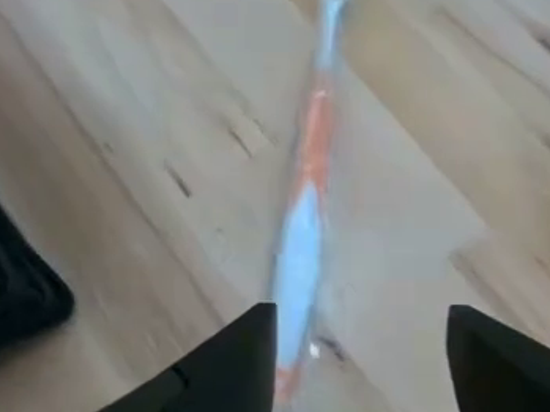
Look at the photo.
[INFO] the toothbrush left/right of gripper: left
